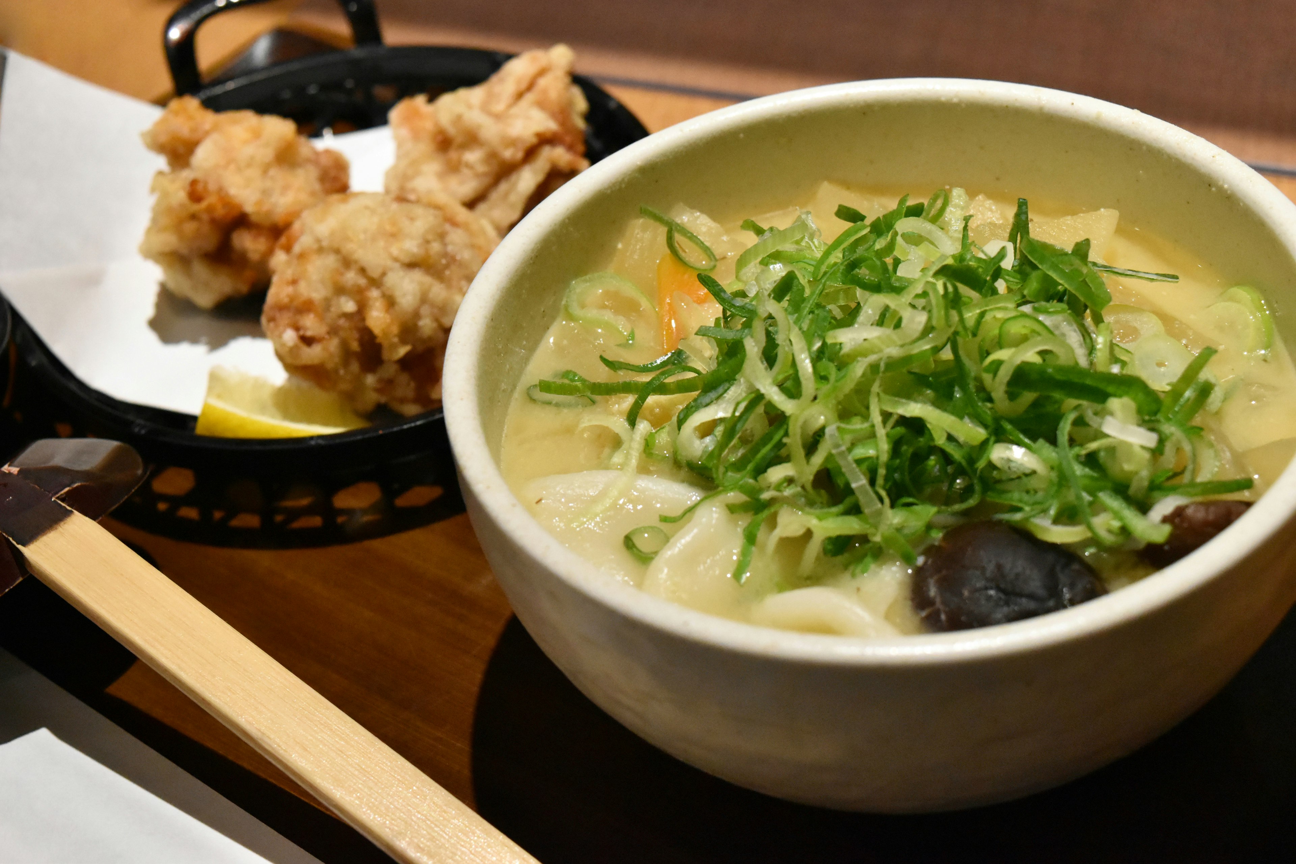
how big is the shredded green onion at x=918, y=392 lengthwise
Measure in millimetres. 112 mm
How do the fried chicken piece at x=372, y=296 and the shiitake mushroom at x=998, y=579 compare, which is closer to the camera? The shiitake mushroom
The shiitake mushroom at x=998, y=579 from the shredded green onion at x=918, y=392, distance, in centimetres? 3.6 cm
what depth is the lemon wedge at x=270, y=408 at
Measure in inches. 15.3 in
